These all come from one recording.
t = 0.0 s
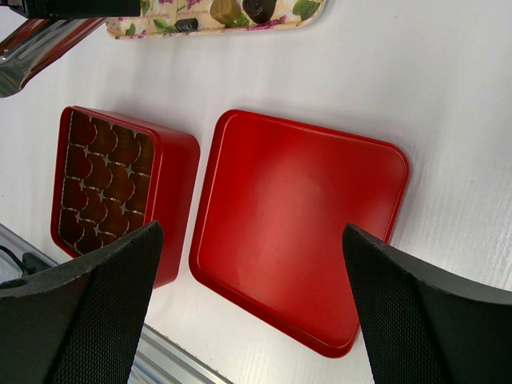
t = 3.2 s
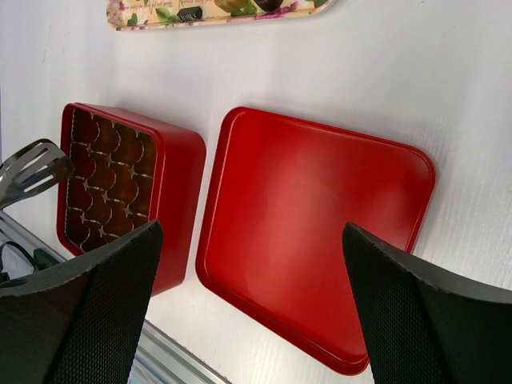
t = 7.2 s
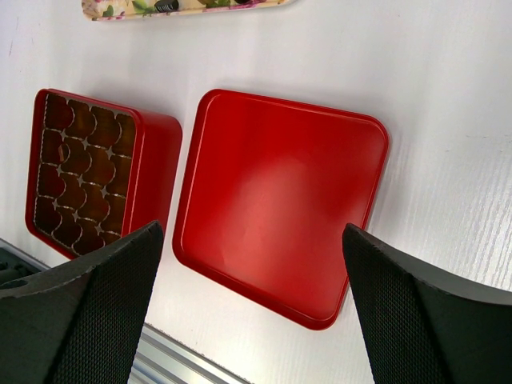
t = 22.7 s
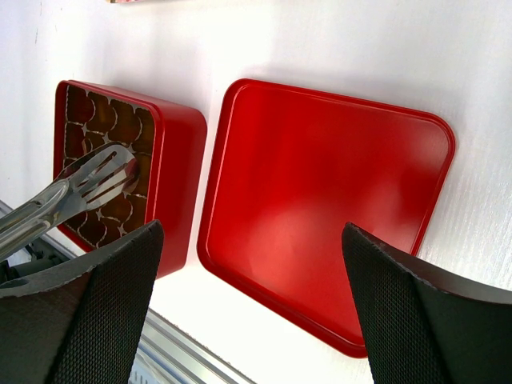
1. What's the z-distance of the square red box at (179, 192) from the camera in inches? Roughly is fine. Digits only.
12
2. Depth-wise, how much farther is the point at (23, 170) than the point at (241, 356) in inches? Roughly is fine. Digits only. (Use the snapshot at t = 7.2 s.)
7
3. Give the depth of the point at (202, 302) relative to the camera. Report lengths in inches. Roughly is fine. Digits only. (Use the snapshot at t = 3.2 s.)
14
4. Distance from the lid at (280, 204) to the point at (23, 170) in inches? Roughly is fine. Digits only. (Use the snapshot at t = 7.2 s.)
18
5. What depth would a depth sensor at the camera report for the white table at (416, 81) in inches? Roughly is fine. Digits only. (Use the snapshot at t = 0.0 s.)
9
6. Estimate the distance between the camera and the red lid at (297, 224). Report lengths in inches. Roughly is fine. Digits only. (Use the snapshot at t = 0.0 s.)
11
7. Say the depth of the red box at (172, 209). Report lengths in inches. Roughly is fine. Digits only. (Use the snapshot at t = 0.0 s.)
13
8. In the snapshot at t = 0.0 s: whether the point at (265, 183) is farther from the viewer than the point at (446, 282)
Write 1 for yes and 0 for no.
1
